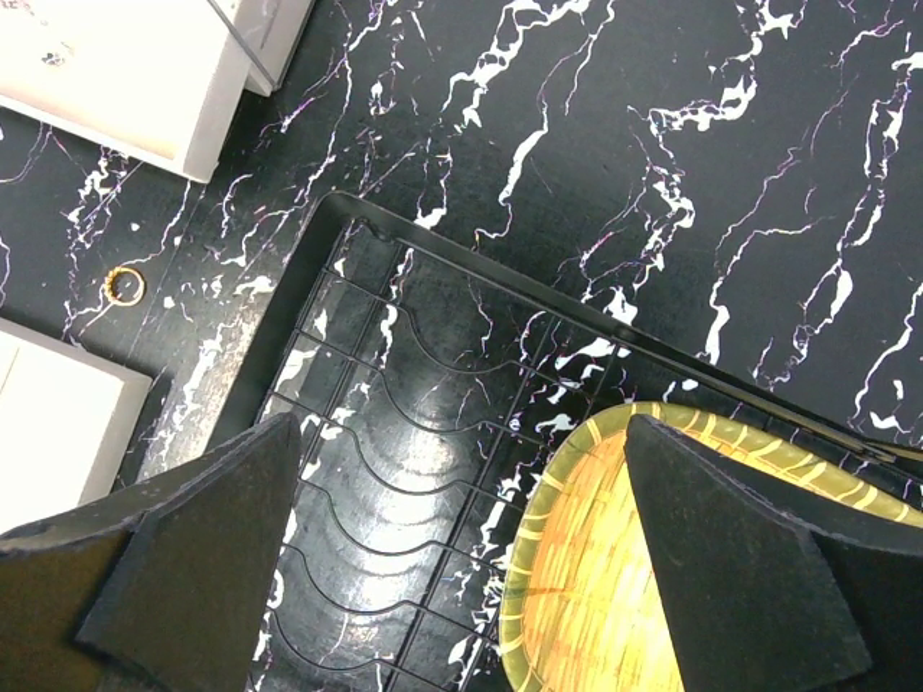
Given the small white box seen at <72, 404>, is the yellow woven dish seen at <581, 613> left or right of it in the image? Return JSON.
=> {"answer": "right"}
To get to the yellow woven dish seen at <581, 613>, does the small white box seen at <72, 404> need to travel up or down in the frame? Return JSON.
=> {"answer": "down"}
